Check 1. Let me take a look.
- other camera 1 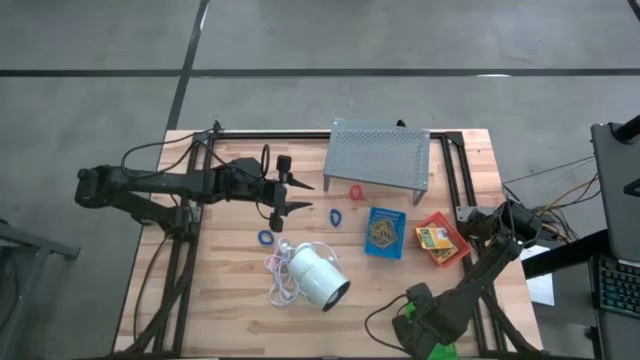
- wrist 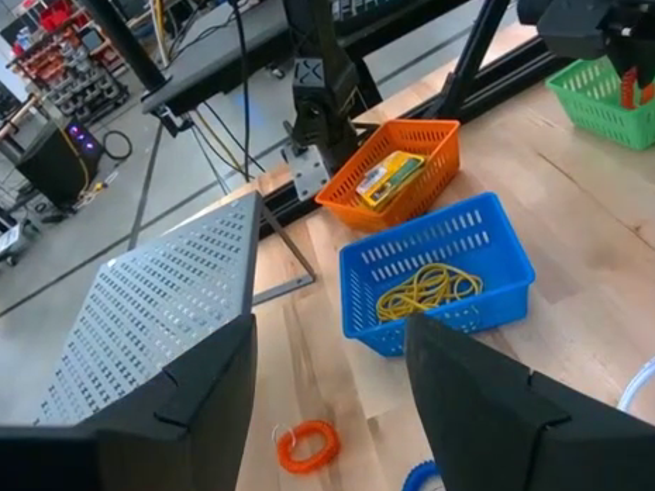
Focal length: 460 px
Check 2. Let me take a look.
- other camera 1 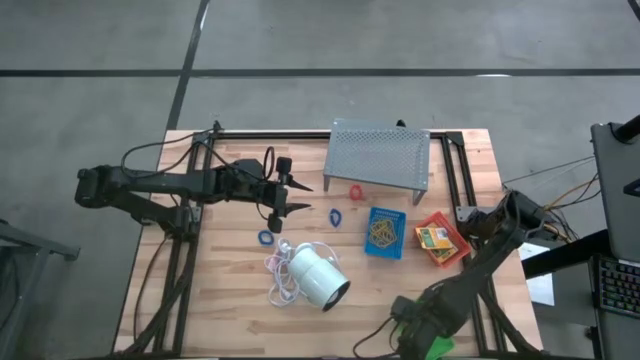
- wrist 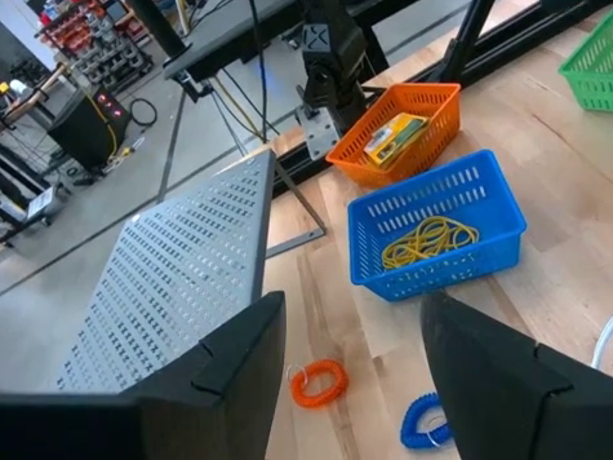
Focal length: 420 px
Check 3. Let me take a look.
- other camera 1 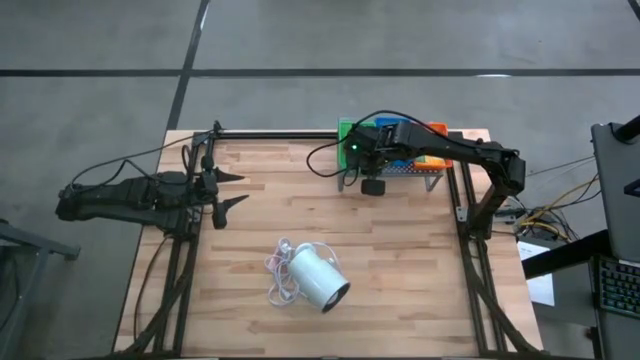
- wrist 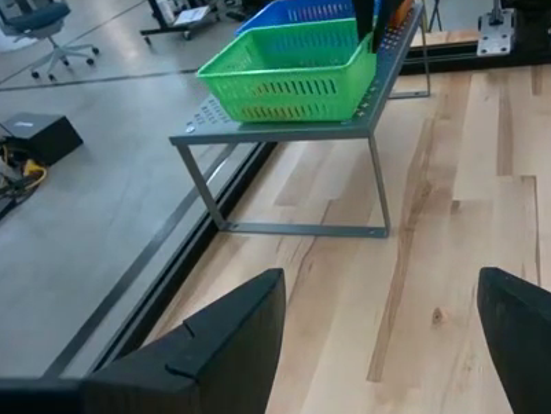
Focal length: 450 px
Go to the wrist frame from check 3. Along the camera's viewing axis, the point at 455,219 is 44 centimeters out.
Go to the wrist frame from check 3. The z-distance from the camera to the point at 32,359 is 178 centimeters.
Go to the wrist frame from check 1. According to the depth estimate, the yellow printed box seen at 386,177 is 52 centimeters from the camera.
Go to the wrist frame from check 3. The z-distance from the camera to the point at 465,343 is 34 centimeters.
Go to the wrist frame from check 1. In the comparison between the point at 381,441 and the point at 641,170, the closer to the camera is the point at 381,441.
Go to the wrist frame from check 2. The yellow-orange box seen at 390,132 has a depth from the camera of 52 centimeters.
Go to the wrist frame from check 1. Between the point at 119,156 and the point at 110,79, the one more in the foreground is the point at 119,156.
